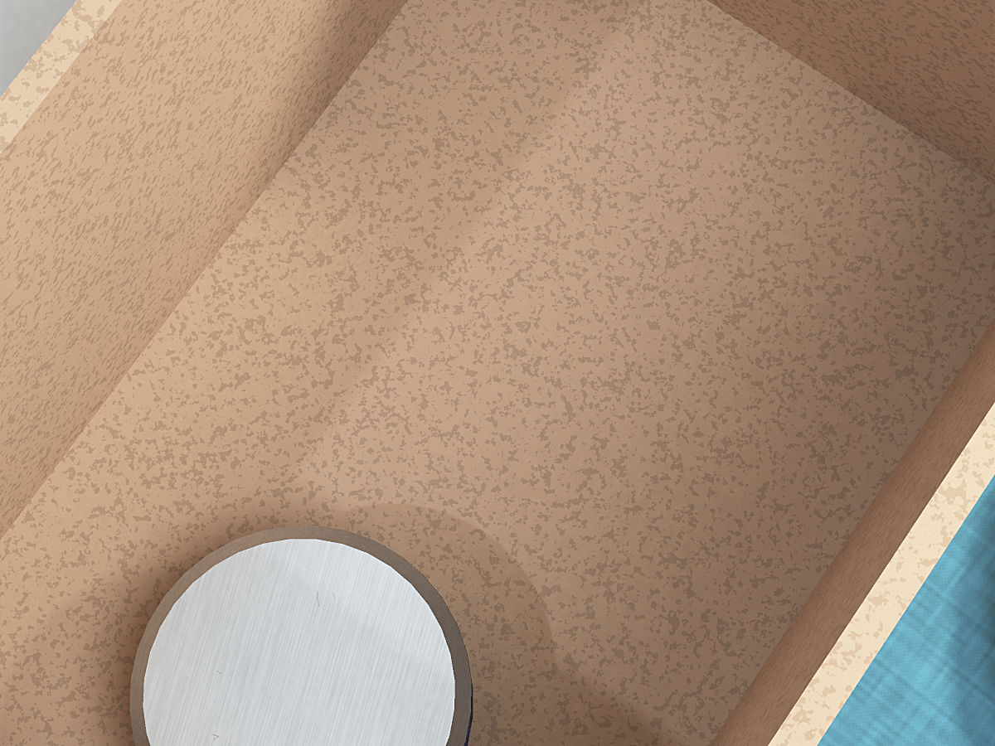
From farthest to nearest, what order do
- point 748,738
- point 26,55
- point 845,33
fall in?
1. point 26,55
2. point 845,33
3. point 748,738

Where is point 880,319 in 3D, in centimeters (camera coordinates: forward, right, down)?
(57.5, 10.5, -1.5)

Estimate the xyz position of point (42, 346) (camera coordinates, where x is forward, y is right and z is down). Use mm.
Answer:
(500, -108, -6)

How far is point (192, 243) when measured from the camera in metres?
0.555

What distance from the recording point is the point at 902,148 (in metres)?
0.586

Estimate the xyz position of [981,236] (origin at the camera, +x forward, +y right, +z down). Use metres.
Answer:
(0.580, 0.133, -0.038)

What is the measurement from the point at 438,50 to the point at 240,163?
7.5 centimetres

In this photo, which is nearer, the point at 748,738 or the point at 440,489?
the point at 748,738

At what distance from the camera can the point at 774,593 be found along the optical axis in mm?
559

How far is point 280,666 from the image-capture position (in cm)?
52.0

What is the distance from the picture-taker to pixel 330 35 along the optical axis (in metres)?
0.552

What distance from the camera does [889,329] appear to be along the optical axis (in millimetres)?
575

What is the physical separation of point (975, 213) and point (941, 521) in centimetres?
20.6

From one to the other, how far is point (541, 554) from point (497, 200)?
0.326 feet

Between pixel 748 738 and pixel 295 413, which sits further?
pixel 295 413

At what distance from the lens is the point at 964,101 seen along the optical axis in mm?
550

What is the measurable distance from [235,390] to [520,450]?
79 millimetres

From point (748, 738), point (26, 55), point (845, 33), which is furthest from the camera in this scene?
point (26, 55)

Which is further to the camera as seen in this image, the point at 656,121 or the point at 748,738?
the point at 656,121

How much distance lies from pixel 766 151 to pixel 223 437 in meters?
0.170

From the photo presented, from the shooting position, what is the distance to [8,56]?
0.597 m

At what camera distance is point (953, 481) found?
0.396 meters

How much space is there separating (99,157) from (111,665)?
0.158 m
